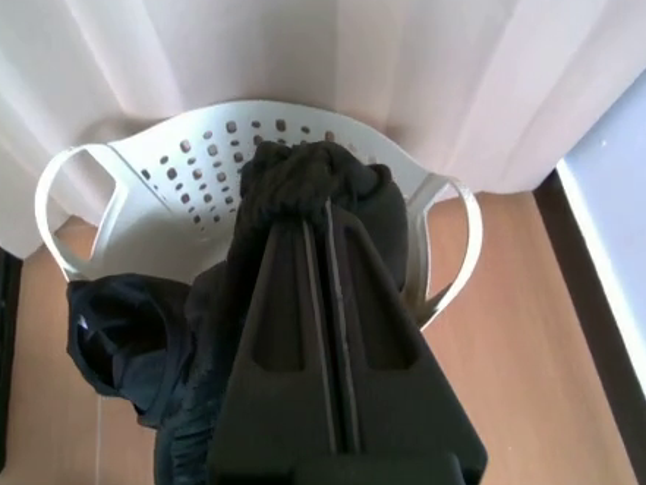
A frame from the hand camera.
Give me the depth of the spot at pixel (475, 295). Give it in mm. 874 mm
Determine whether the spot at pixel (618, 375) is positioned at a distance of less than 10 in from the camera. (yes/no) no
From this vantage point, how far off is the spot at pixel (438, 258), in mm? 902 mm
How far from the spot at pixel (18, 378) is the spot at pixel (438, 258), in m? 0.777 m
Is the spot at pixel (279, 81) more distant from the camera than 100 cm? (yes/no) no
